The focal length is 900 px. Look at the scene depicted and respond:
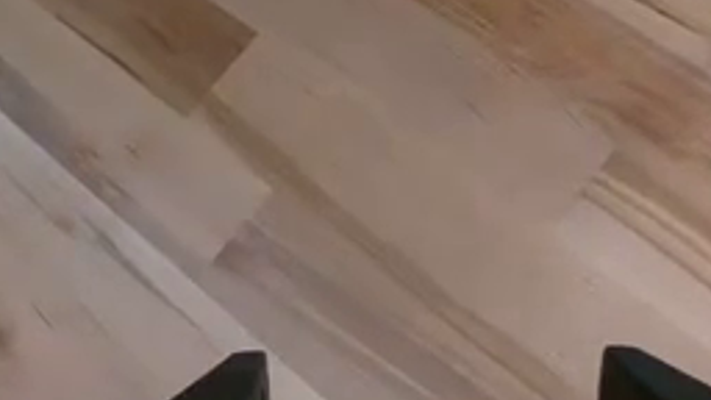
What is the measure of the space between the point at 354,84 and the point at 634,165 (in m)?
0.106

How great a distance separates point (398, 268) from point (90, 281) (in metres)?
0.117

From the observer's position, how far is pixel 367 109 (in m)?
0.336

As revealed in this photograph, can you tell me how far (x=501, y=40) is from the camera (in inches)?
13.16

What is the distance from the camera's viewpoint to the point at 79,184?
353mm

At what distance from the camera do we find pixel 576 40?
0.327 m

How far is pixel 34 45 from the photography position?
38.5 cm

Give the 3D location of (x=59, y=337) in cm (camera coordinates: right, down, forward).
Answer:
(-10.9, 5.1, 33.0)

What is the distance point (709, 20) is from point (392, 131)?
0.118m

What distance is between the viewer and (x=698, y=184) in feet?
0.975

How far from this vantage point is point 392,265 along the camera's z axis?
12.26 inches

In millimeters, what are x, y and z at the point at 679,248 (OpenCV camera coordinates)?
(105, 16, 291)

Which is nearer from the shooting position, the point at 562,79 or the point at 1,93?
the point at 562,79

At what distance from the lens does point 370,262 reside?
31.4 cm

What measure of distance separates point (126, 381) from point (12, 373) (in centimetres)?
4.6

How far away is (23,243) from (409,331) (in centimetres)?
15.7

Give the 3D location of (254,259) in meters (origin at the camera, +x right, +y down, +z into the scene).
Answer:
(-0.036, 0.022, 0.324)

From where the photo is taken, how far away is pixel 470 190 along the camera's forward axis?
0.315 metres

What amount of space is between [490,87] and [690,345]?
11.4 centimetres

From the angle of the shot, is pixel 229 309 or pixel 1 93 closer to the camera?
pixel 229 309
